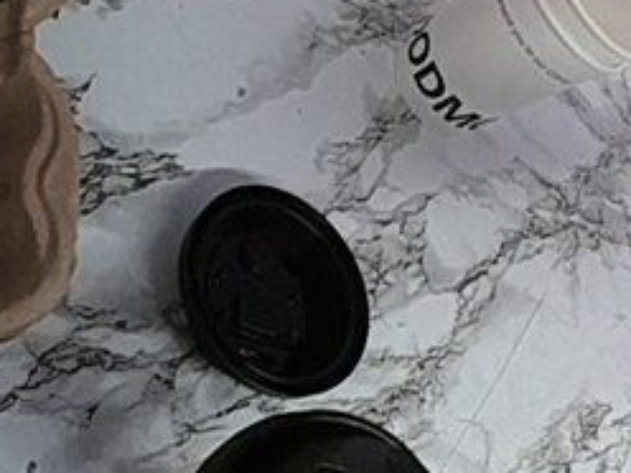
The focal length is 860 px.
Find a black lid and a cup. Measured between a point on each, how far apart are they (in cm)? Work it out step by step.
Black lid: at (273, 288), depth ≈ 36.3 cm
Cup: at (555, 16), depth ≈ 38.4 cm
Difference in the image plane ≈ 18.0 cm
Depth difference = 38.4 - 36.3 = 2.1 cm
Straight-line distance = √(difference in the image plane² + depth difference²) = √(18.0² + 2.1²) = 18.1 cm
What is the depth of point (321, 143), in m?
0.421
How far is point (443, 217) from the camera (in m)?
0.454
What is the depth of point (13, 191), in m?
0.261
